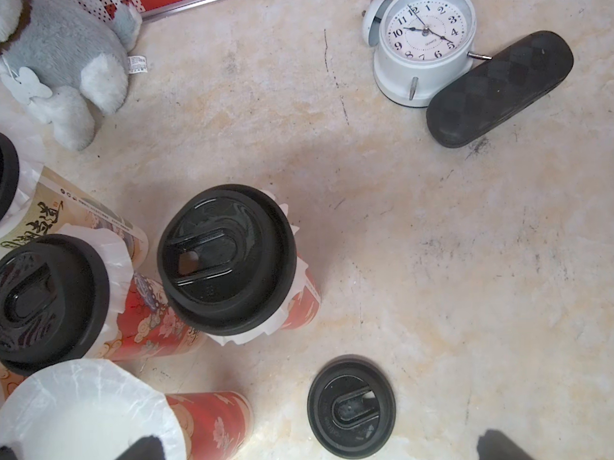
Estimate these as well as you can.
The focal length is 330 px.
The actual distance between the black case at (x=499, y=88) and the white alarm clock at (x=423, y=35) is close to 10.0 centimetres.
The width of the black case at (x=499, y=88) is 6.4 centimetres.
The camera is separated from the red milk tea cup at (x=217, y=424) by 26.6 centimetres.
